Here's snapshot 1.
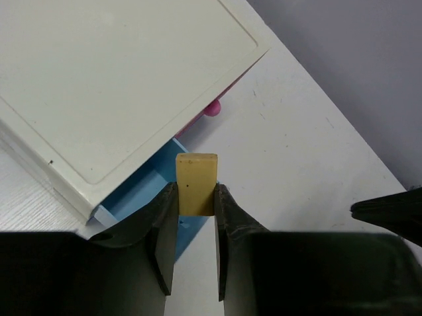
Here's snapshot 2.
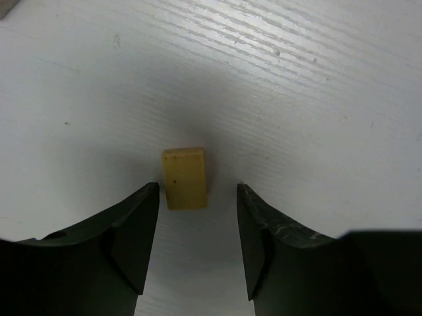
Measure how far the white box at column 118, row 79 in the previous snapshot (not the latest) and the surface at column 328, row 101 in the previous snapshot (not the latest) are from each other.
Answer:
19.5 inches
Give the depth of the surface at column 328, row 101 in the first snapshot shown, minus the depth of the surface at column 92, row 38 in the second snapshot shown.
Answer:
17.0 inches
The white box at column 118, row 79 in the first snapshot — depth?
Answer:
7.4 inches
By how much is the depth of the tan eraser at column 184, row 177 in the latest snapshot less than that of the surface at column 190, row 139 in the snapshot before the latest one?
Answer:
9.7 inches
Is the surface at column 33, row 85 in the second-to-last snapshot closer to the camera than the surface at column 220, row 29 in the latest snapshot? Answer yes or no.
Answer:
No
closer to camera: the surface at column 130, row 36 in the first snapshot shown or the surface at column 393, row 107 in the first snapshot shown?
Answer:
The surface at column 130, row 36 in the first snapshot shown
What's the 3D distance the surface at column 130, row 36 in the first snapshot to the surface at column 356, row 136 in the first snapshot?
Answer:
20.7 inches
